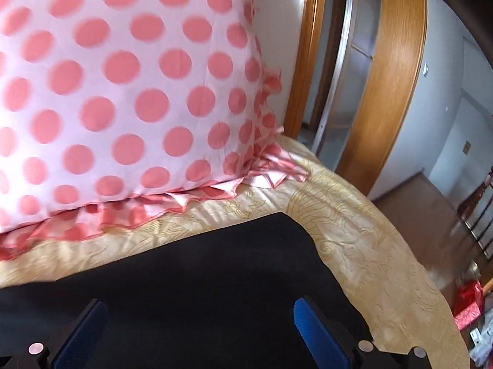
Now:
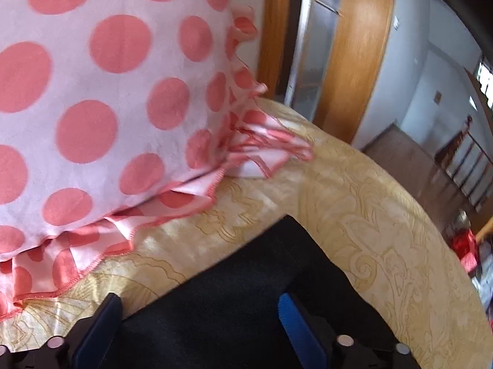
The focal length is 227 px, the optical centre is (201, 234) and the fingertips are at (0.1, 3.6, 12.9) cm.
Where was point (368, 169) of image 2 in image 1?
[350, 194]
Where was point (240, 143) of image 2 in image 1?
[258, 166]
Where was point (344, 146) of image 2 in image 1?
[334, 176]
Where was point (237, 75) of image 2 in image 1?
[264, 118]
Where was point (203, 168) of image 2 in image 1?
[232, 175]
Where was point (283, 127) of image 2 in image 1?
[291, 159]
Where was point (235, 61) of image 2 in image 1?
[264, 107]
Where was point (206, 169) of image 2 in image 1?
[233, 176]
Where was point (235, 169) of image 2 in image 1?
[251, 180]
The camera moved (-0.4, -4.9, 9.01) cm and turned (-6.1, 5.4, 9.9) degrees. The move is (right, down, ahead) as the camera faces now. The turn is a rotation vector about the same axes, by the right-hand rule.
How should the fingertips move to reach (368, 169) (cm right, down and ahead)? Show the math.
Match in image 1: (350, 194)
Lens distortion: too large to triangulate
Depth by eye: about 17.2 cm
Right of the camera: about 16.5 cm
Down from the camera: about -6.5 cm
Offset = (right, down, depth) - fingertips = (16.5, -6.5, 17.2) - (0.1, 3.6, 12.9) = (16.4, -10.1, 4.3) cm
Would the fingertips close on that exact spot? no
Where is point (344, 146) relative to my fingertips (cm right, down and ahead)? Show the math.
Match in image 1: (334, 176)
Lens distortion: too large to triangulate
Depth by eye: about 18.9 cm
Right of the camera: about 14.9 cm
Down from the camera: about -9.3 cm
Offset = (right, down, depth) - fingertips = (14.9, -9.3, 18.9) - (0.1, 3.6, 12.9) = (14.8, -12.9, 6.0) cm
Would the fingertips close on that exact spot? no
